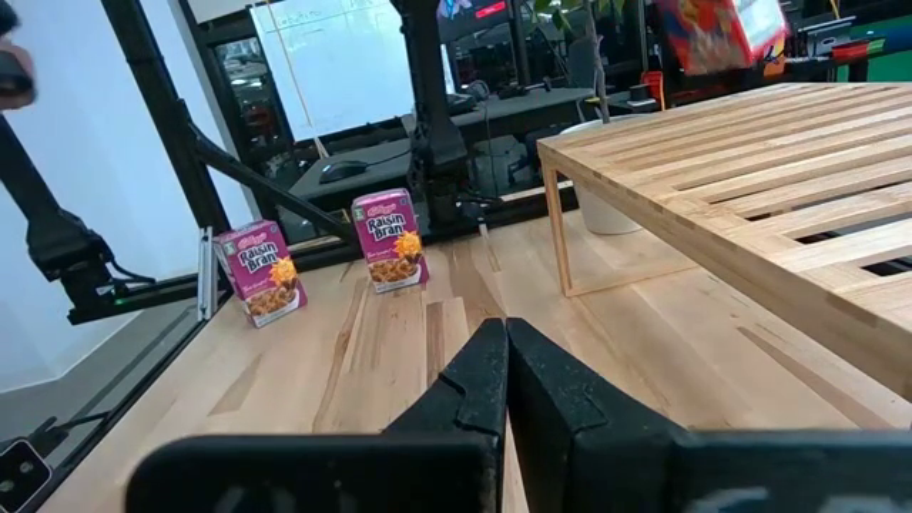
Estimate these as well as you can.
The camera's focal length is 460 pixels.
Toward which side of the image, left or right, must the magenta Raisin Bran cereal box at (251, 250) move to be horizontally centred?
Right
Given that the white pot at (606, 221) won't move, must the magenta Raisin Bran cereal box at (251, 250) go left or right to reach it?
Right
